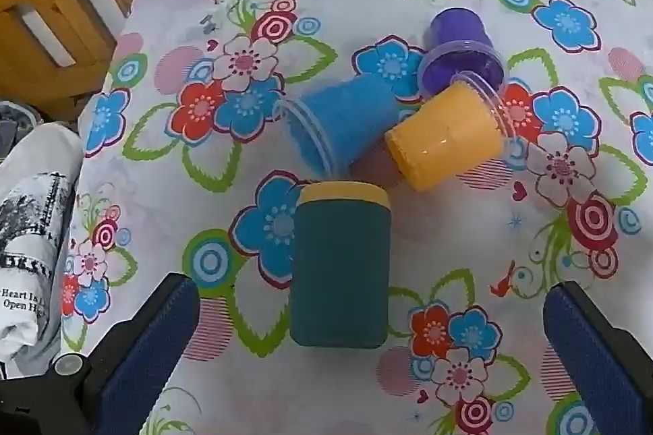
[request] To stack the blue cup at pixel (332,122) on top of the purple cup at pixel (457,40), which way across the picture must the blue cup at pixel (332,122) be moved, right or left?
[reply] Right.
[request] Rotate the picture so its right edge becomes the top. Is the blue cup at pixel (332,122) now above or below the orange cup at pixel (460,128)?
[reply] Below.
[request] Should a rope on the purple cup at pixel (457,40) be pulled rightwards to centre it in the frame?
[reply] No.
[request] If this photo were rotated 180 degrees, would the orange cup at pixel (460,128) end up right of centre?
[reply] No.
